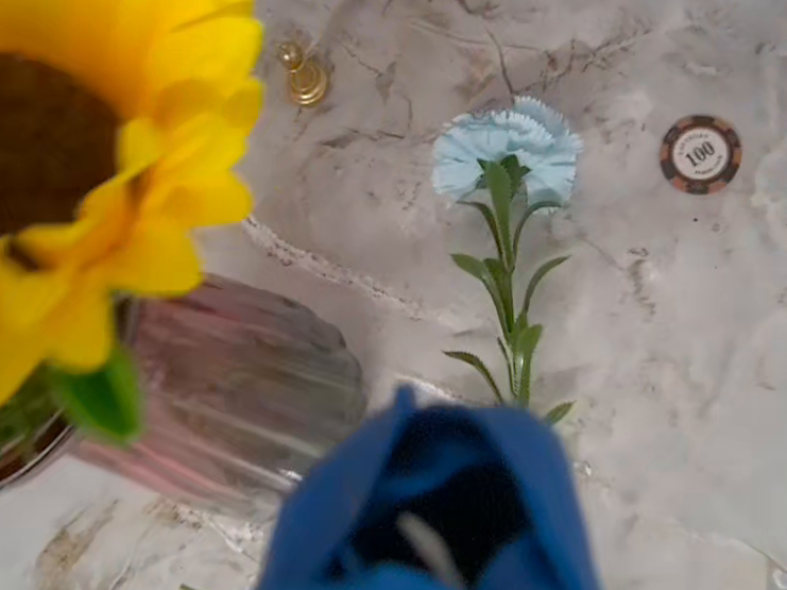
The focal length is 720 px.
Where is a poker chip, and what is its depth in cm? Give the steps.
Position in the image: (703, 147)
Endpoints: (661, 154), (741, 154)
Size in pixels = 741 - 661 = 80 px
Real size ≈ 4.0 cm
Depth = focal length × real size / size in pixels = 720 × 4.0 / 80 = 36.0 cm
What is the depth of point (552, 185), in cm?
37.0
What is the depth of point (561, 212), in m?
0.38
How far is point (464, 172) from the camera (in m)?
0.36
